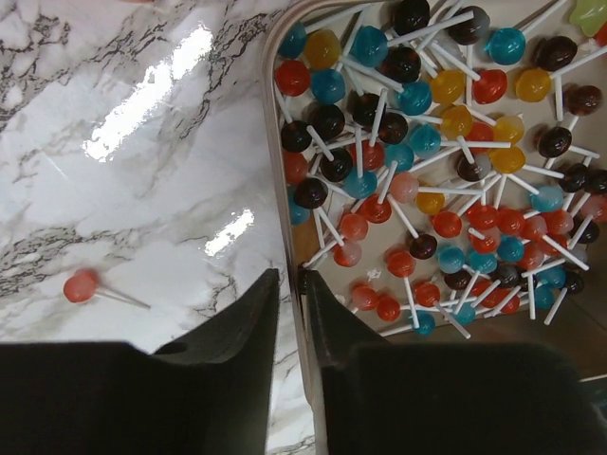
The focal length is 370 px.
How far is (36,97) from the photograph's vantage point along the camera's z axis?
0.15 m

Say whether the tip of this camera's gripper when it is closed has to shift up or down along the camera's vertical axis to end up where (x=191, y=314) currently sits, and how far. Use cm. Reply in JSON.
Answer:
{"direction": "down", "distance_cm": 2.8}

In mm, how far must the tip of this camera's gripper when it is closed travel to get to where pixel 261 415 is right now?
60

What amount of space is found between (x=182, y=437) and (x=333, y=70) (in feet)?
0.46

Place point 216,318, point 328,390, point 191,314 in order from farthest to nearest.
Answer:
point 191,314 > point 216,318 > point 328,390

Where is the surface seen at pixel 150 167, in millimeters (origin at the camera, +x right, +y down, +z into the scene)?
(-71, -30, 169)

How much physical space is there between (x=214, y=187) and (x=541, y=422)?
0.540 feet

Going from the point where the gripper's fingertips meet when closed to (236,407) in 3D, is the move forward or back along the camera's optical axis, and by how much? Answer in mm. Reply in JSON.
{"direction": "back", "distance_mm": 85}

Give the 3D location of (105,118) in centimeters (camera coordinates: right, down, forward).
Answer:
(-8.5, -4.8, 15.6)

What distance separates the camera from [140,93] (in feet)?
0.51

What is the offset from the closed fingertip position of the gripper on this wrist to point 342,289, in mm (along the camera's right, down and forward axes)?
(27, 14, 63)

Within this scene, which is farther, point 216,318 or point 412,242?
point 412,242

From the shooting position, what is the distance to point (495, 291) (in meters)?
0.22

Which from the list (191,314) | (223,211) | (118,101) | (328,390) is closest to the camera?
(328,390)

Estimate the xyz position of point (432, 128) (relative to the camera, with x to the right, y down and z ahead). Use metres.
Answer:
(0.058, -0.047, 0.169)

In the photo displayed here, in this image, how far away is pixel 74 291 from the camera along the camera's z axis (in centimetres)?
18.3

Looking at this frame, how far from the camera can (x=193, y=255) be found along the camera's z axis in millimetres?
193

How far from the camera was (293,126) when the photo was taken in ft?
0.52

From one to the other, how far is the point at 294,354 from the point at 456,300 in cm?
10.5

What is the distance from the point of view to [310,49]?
0.477 ft

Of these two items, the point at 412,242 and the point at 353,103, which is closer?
the point at 353,103

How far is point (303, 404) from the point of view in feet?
0.85

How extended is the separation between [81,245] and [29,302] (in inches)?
1.82

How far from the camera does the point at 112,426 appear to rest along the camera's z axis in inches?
1.22

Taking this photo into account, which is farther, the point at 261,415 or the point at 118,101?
the point at 118,101

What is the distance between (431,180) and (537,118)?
5.9 cm

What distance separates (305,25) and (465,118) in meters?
0.08
